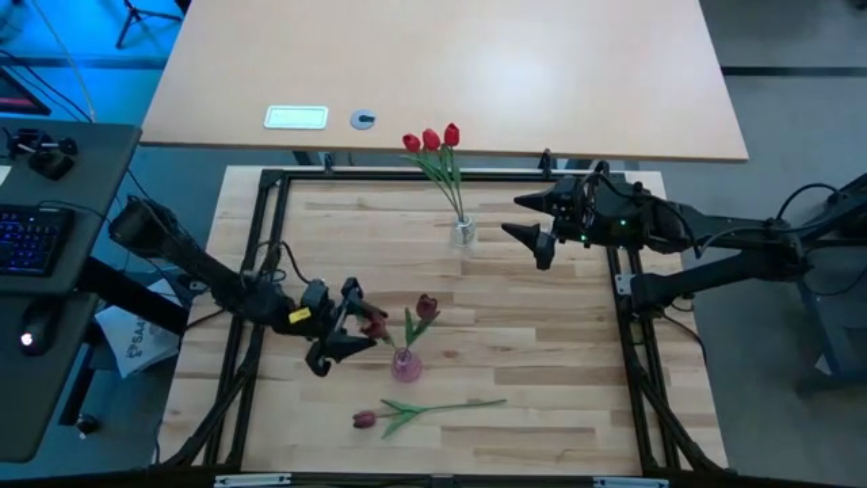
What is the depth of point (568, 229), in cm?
69.3
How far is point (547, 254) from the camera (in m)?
0.66
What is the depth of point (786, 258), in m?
0.68
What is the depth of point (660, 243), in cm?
62.6
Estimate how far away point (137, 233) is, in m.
0.71
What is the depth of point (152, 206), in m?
0.73
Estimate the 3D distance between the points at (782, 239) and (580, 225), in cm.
29.9
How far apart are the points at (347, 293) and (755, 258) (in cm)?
72.2
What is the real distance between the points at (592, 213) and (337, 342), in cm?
45.6
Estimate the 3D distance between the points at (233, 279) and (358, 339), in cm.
25.5
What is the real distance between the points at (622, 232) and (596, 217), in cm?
5.6
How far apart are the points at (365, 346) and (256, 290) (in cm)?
20.0
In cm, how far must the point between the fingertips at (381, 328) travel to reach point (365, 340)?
3.6
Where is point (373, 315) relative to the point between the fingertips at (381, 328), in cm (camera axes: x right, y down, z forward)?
-1.8, -1.8, 2.8
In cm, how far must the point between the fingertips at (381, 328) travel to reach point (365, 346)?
3.9
